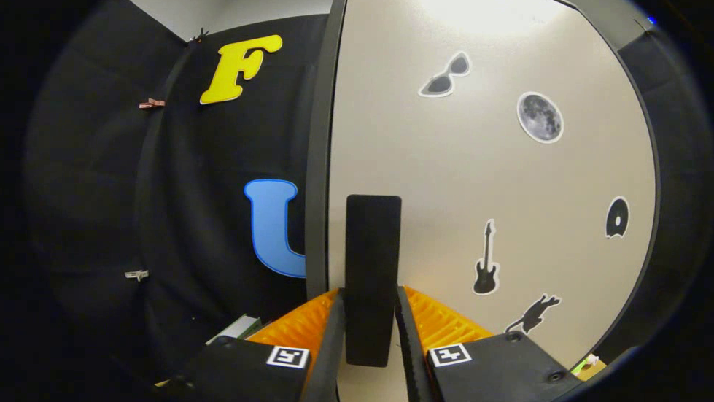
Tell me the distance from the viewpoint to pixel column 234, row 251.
~58.8 centimeters.

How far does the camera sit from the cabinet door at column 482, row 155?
~13.5 centimeters.

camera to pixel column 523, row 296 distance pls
~13.0 centimeters.

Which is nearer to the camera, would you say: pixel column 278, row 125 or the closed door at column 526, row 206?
The closed door at column 526, row 206.

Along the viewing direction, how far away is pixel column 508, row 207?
~13.2 centimeters.

